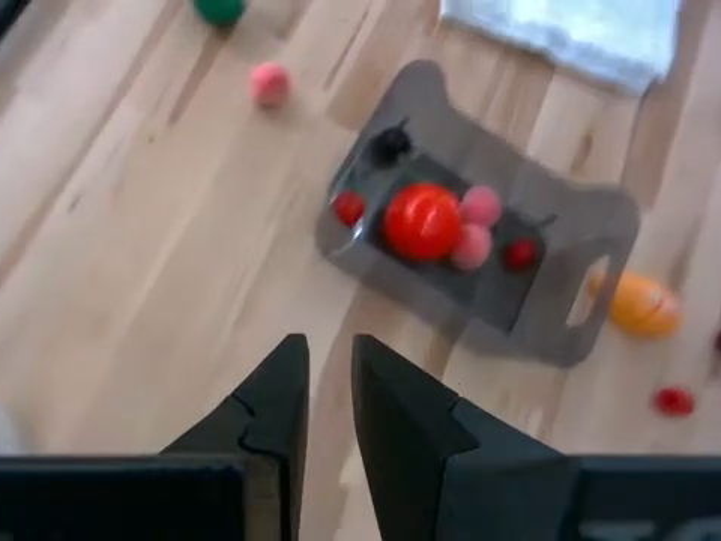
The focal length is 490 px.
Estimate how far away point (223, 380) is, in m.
0.340
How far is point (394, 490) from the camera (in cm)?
7.7
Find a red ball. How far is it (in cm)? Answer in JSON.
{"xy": [421, 220], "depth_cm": 34.4}
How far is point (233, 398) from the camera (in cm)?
7.4
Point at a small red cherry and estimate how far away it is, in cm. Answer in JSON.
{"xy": [675, 397], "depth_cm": 38.6}
